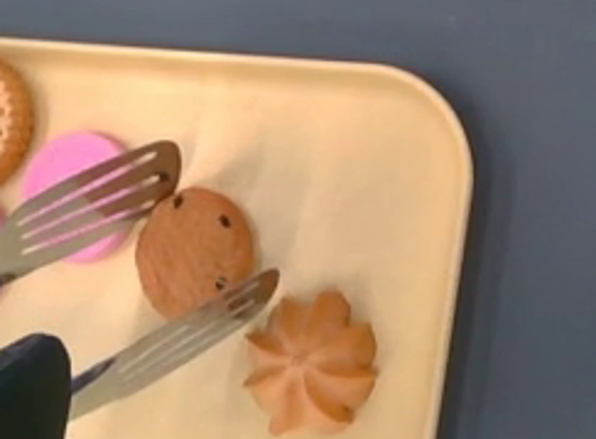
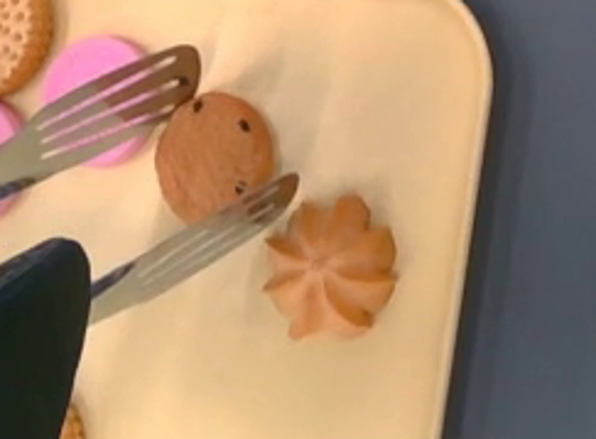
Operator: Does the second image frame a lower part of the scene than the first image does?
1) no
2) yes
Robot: 2
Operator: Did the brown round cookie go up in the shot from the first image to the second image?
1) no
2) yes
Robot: 2
